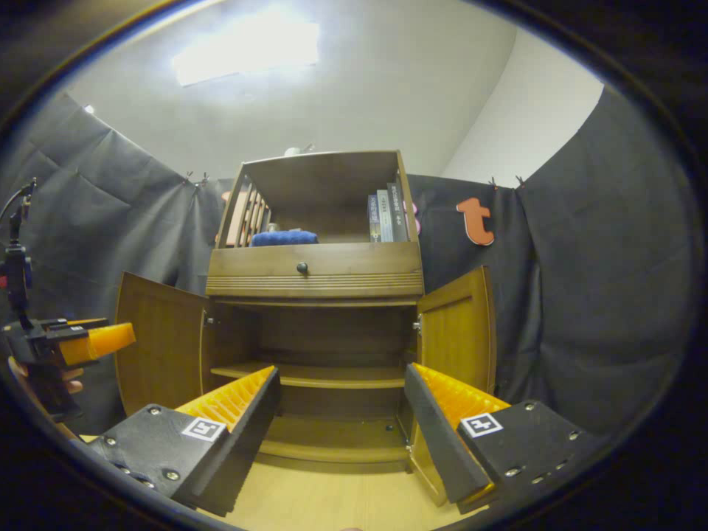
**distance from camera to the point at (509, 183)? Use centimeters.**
About 133.0 cm from the camera.

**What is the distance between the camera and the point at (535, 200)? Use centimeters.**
It's roughly 102.0 cm from the lens.

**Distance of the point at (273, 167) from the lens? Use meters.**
Its depth is about 0.837 m.

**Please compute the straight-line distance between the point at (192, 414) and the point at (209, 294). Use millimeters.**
Best guess: 579 mm.

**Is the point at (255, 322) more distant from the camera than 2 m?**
Nope

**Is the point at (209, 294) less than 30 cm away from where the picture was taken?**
Nope

